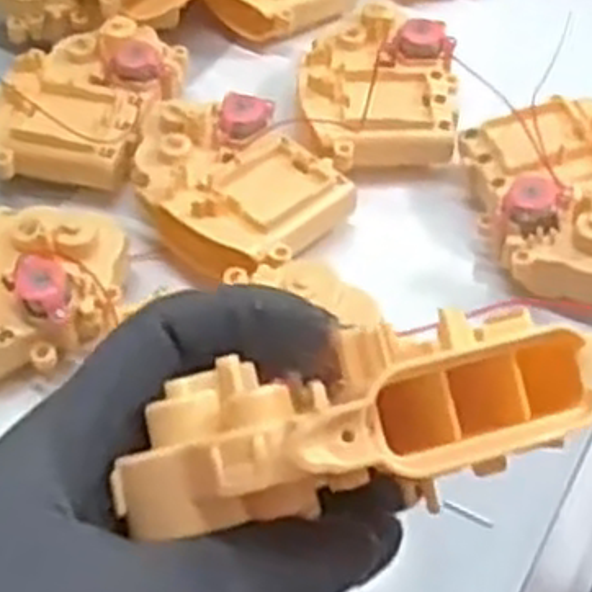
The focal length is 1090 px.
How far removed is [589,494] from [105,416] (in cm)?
13.9

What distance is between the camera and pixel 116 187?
1.554 ft

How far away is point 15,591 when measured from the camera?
0.216 metres

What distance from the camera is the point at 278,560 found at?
222mm

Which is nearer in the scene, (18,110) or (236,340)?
(236,340)

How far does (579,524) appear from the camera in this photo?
0.296 m

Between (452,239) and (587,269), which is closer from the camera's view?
(587,269)

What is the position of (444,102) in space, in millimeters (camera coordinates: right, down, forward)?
(65, -86, 476)

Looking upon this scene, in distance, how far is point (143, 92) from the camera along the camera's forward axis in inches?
19.23

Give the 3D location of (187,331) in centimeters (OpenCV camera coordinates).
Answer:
(-2.4, 0.8, 24.9)

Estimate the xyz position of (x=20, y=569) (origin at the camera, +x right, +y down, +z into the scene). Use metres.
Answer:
(-0.053, 0.052, 0.219)

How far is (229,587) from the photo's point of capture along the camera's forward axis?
8.53 inches

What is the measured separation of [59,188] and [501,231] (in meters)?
0.196

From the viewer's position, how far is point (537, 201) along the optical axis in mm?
420

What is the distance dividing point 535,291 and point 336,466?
0.229m

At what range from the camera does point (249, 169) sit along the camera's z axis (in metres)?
0.448

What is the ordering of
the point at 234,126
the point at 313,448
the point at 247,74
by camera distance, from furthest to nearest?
the point at 247,74
the point at 234,126
the point at 313,448

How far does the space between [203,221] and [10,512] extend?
0.691 ft

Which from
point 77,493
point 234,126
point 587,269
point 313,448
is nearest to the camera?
point 313,448

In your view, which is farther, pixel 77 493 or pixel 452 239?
pixel 452 239

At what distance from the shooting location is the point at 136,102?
484mm

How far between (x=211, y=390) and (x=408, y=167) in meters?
0.266

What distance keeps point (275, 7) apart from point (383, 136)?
10.9 cm
